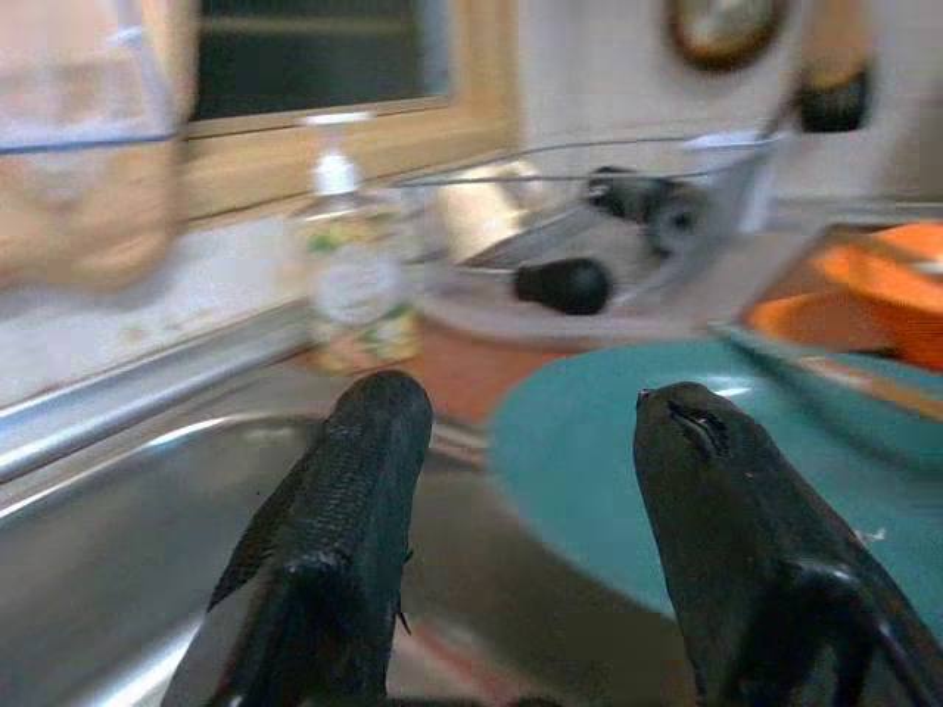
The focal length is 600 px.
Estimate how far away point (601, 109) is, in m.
0.858
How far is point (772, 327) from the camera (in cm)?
39.4
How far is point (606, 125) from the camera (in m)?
0.862
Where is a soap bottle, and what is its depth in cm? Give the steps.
Position in the image: (348, 231)
Opposite edges: (304, 249), (397, 234)
Size in the image = √((397 - 304)² + (249 - 234)²) = 94 px
Real size ≈ 6.7 cm
Depth = focal length × real size / size in the image = 600 × 6.7 / 94 = 42.8 cm
